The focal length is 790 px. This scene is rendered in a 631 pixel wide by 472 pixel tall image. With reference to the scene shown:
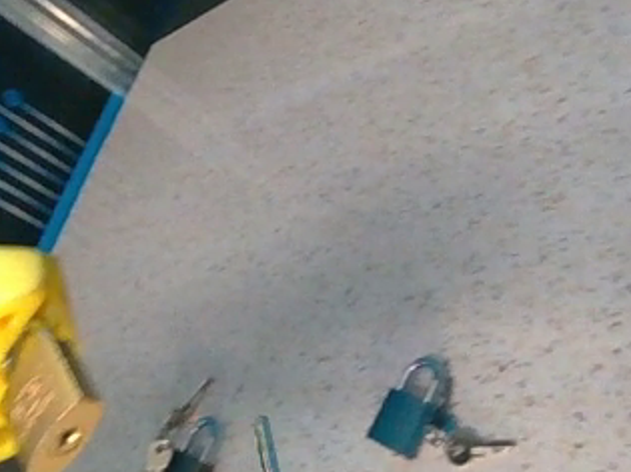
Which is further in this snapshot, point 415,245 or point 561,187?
point 415,245

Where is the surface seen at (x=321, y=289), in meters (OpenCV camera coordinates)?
(0.003, 0.029, 0.427)

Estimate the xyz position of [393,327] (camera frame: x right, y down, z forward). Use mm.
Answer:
(37, 43, 371)

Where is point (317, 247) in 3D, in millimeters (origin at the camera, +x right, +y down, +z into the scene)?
(1, 7, 451)

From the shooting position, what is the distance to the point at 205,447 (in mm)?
425

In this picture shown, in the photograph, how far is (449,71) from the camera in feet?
1.47

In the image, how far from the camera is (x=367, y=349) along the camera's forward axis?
376mm

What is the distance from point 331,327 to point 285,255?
7.9cm

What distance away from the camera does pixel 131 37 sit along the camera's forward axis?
0.89m

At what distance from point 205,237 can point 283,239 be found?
0.316 feet

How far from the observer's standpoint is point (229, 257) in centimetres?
51.7

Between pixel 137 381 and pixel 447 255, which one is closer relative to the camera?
pixel 447 255

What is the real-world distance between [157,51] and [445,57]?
488 mm

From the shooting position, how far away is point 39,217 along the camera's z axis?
33.68 inches

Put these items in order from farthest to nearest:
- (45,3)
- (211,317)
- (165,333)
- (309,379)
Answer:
(45,3) → (165,333) → (211,317) → (309,379)

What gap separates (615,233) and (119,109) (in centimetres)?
70.3

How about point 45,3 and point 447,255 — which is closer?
point 447,255

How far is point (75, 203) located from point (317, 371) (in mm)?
528

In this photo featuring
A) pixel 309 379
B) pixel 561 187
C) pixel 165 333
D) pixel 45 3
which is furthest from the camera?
pixel 45 3

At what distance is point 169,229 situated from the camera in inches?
23.76

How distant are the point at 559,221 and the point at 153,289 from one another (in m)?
0.33

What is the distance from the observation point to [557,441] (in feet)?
0.92

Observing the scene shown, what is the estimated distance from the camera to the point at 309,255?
45.1 centimetres
